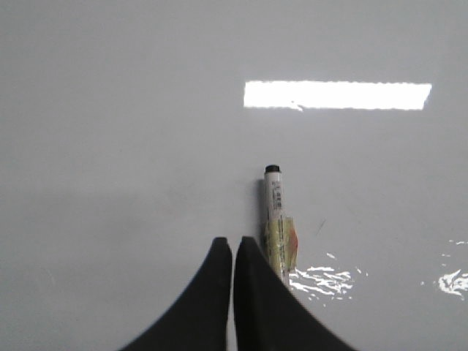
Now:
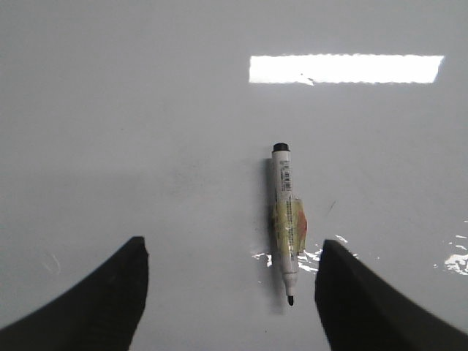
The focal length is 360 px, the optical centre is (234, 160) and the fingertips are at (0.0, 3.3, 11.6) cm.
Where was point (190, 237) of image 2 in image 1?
[184, 254]
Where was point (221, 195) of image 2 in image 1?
[215, 214]
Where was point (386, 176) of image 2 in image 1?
[374, 197]
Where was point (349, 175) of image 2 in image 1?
[338, 196]
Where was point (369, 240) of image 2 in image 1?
[358, 258]
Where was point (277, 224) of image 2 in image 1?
[269, 241]
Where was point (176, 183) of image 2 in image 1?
[172, 202]
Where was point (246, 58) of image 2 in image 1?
[241, 86]
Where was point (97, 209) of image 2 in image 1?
[93, 226]
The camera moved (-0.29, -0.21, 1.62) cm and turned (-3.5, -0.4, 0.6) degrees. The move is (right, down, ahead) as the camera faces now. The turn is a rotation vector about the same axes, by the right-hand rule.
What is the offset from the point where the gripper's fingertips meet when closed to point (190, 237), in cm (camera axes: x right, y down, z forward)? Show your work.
Same point in image 1: (184, 254)
Lens distortion: small
With the camera's turn undone = (184, 254) rotated by (3.5, 0.4, -0.6) degrees = (188, 231)
Parallax in y = 231 − 237 = -6 px, too small to triangulate
Depth ≈ 31.0 cm
Right of the camera = (x − centre x) × depth / focal length = (190 − 234) × 31.0 / 360 = -3.8 cm
Down from the camera = (y − centre y) × depth / focal length = (237 − 160) × 31.0 / 360 = 6.6 cm
From the fingertips = (right, down, depth) − fingertips = (-3.8, 6.6, 31.0) − (0.0, 3.3, 11.6) = (-3.8, 3.3, 19.4) cm
Would the fingertips close on that exact spot? no
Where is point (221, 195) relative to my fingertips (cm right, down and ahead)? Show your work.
Same point in image 1: (215, 214)
Lens distortion: small
With the camera's turn undone = (215, 214) rotated by (3.5, 0.4, -0.6) degrees = (218, 192)
Parallax in x = 218 − 221 = -3 px, too small to triangulate
Depth ≈ 31.8 cm
Right of the camera = (x − centre x) × depth / focal length = (221 − 234) × 31.8 / 360 = -1.1 cm
Down from the camera = (y − centre y) × depth / focal length = (195 − 160) × 31.8 / 360 = 3.1 cm
From the fingertips = (right, down, depth) − fingertips = (-1.1, 3.1, 31.8) − (0.0, 3.3, 11.6) = (-1.1, -0.2, 20.2) cm
Would the fingertips close on that exact spot? no
